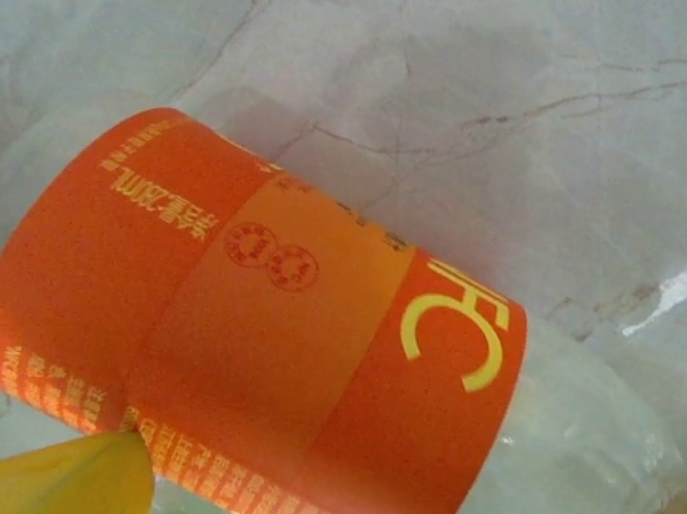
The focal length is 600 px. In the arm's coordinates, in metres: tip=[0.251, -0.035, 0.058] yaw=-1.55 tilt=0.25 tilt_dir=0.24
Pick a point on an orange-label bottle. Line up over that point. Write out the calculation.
Orange-label bottle: at (310, 371)
Going straight down, the gripper lands at: (432, 458)
Error right in the image ≈ -0.018 m
Error up in the image ≈ 0.015 m
Image right, in the arm's axes = (cos(yaw), sin(yaw)) = (cos(-1.55), sin(-1.55)) = (0.021, -1.000)
Image up, in the arm's axes = (-sin(yaw), cos(yaw)) = (1.000, 0.021)
Move = error right × image right + error up × image up = -0.018 × (0.021, -1.000) + 0.015 × (1.000, 0.021) = (0.015, 0.018) m
New position = tip + move = (0.251, -0.035) + (0.015, 0.018) = (0.266, -0.017) m
Length of the move = √(0.015² + 0.018²) = 0.023 m
Already lined up (within 0.02 m)? 0.023 ≥ 0.02, so no
